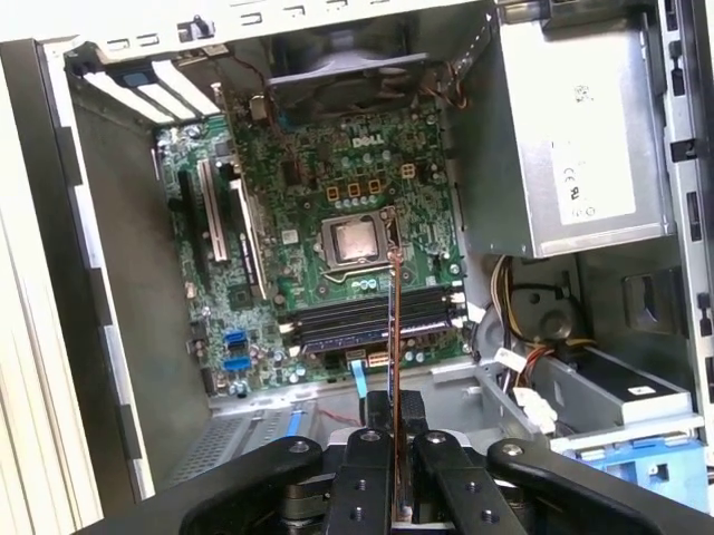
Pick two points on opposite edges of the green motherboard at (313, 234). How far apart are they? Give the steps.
Physical size: about 24.2 cm
Edge pixels: (180, 258), (452, 211)
Size in the image = sqrt((452 - 180)^2 + (258 - 211)^2) = 276 px
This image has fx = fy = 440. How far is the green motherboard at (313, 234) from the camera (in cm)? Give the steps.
Distance from the camera = focal length * physical size / size in the image = 440 * 24.2 / 276 = 38.6 cm
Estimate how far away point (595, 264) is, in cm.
36.6
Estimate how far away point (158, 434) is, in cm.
29.3
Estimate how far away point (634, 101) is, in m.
0.24
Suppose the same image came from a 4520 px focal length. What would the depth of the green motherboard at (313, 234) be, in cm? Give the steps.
Distance from the camera = focal length * physical size / size in the image = 4520 * 24.2 / 276 = 396.3 cm
